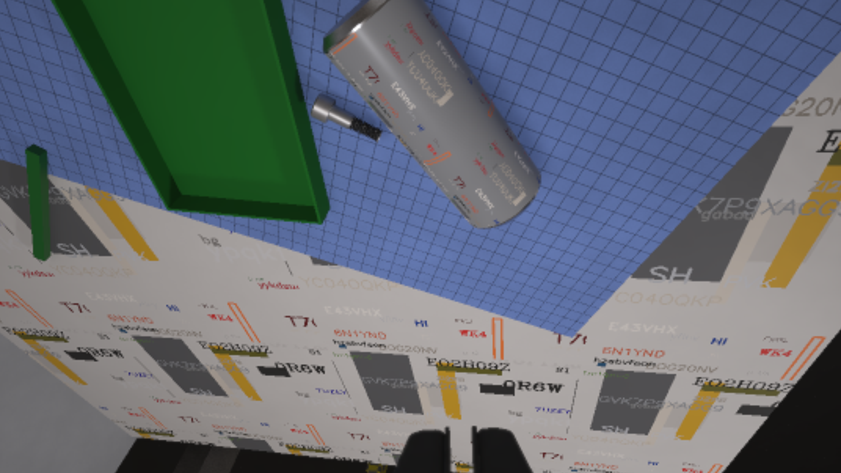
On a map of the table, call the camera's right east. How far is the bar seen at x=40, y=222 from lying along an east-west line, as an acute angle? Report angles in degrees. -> 60°
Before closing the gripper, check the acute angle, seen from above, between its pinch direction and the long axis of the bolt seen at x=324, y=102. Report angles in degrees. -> 28°
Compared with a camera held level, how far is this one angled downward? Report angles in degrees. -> 45°
